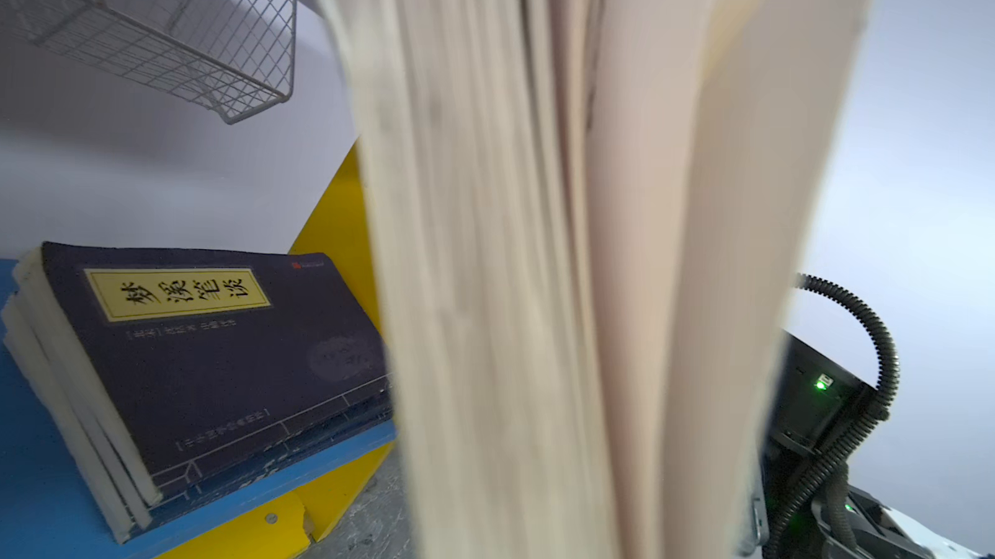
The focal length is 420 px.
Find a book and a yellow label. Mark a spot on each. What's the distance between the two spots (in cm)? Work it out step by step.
Book: at (201, 365), depth ~ 23.6 cm
Yellow label: at (136, 292), depth ~ 22.9 cm
Gap in the image plane ~ 4.9 cm
Depth gap = 23.6 - 22.9 = 0.7 cm
Straight-line distance = sqrt(gap in the image plane**2 + depth gap**2) = sqrt(4.9**2 + 0.7**2) = 4.9 cm
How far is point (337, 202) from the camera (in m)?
0.39
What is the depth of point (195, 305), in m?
0.25
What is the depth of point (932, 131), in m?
0.58
